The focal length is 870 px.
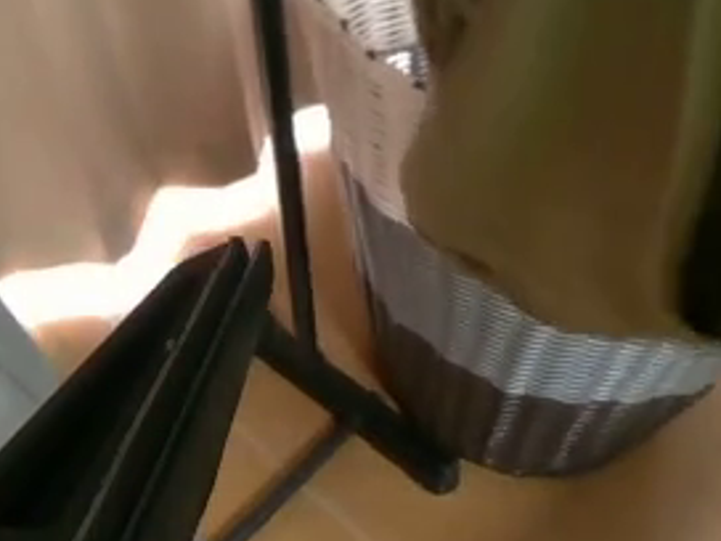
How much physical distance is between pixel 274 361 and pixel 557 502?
0.325 m

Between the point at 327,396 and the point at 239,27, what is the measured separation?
0.364 meters

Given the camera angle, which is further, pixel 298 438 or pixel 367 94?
pixel 298 438

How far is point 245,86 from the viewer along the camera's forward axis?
886 mm

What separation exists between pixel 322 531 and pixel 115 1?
19.73 inches

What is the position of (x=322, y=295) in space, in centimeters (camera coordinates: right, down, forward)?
(-3.7, 2.8, 98.7)

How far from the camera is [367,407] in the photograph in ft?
2.912

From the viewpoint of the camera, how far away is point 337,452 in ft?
2.928

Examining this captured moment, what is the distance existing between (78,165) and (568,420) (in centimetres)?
48.2

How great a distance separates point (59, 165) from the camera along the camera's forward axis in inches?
30.85

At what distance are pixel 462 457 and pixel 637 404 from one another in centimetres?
22.3

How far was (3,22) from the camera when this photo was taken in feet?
2.226

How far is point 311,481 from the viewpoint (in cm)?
87.1

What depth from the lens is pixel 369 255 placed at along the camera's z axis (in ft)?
2.500

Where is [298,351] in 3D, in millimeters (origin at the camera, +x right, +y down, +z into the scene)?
(-58, 81, 890)

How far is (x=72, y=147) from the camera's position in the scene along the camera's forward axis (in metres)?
0.781

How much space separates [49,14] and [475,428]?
0.497 m

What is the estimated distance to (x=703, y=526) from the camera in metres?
0.840

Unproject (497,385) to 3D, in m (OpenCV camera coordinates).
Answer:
(0.121, 0.101, 0.746)

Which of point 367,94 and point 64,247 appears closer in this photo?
point 367,94
